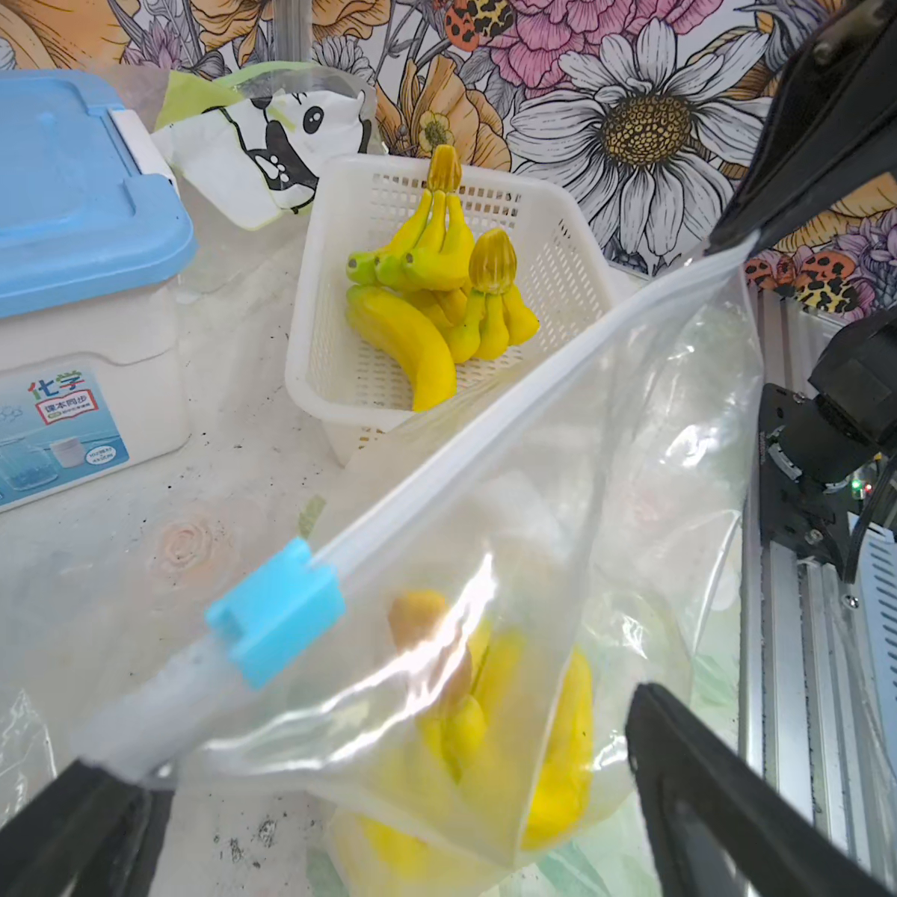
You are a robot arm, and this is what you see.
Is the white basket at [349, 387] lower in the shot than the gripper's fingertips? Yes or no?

no

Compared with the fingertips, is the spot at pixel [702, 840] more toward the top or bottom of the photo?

bottom

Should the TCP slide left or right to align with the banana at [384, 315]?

left

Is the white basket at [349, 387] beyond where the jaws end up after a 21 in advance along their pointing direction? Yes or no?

no

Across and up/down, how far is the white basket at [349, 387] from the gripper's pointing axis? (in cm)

left 5.7 cm and down 8.7 cm

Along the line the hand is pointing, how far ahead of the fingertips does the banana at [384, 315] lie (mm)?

379 mm

